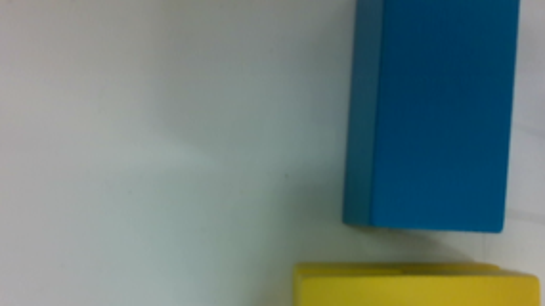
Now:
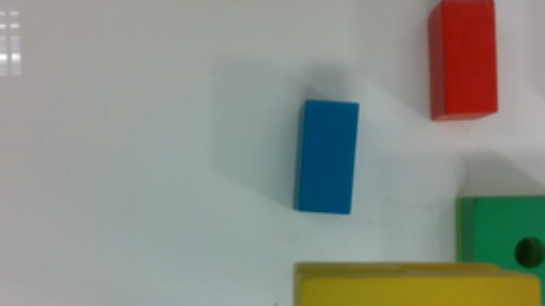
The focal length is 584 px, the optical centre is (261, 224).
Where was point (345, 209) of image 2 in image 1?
[486, 220]
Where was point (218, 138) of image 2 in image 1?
[171, 59]
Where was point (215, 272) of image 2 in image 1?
out of view
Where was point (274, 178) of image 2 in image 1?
[298, 152]
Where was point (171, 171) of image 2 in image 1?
[60, 135]
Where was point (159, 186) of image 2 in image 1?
[34, 170]
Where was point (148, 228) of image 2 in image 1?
[9, 267]
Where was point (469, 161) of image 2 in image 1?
out of view
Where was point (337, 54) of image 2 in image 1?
out of view
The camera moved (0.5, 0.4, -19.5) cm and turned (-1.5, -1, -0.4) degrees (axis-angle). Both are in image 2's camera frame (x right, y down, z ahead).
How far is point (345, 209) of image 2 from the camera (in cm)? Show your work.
In image 1: (486, 220)
Lens distortion: small
Without the rotation = (486, 220) rotated by (1.5, 1, 0.4) degrees = (498, 206)
Parallax in x = 498 - 345 = 153 px
Pixels from centre = 498 - 261 = 237 px
Depth = (focal length * move right - pixels from centre * move ahead) / parallax = (584 * 0.5 - 237 * (-19.5)) / 153 = (292 - (-4621.5)) / 153 = 4913.5 / 153 = 32.1 cm
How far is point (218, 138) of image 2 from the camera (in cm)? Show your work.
In image 1: (171, 59)
Lens distortion: small
Without the rotation = (171, 59) rotated by (1.5, 1, 0.4) degrees = (182, 42)
Parallax in y = 42 - 138 = -96 px
Pixels from centre = 42 - 224 = -182 px
Depth = (focal length * move down - pixels from centre * move ahead) / parallax = (584 * 0.4 - (-182) * (-19.5)) / (-96) = (233.6 - 3549) / (-96) = -3315.4 / (-96) = 34.5 cm
